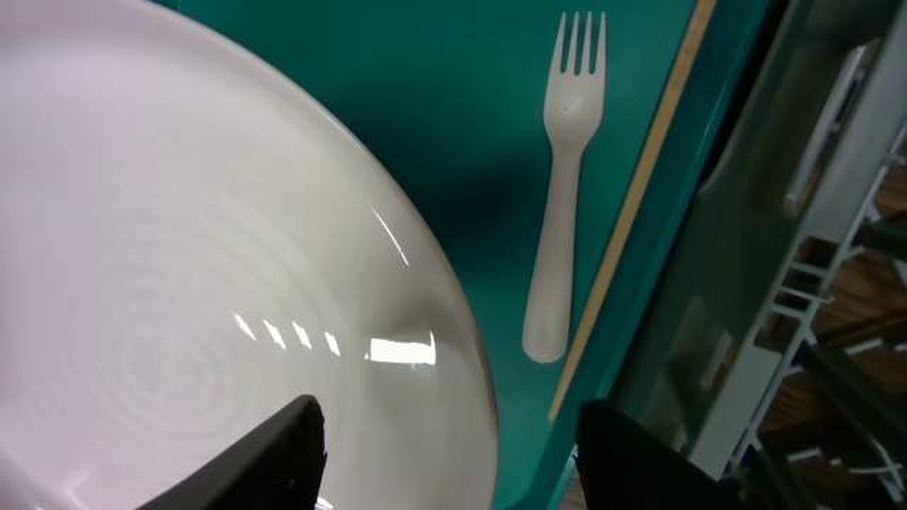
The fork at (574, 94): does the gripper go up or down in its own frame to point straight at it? In the end effector's frame, the vertical direction toward the fork at (574, 94) is up.
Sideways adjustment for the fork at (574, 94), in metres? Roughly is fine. 0.05 m right to line up with the fork at (574, 94).
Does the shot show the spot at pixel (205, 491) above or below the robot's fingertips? In the shot, the spot at pixel (205, 491) is below the robot's fingertips.
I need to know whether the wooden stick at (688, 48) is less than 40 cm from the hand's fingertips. Yes
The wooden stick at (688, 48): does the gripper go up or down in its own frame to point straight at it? In the gripper's frame, pointing straight at the wooden stick at (688, 48) requires the gripper to move up.
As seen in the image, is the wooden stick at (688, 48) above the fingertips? Yes.
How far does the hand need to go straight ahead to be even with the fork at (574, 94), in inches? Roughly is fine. Close to 5 in.
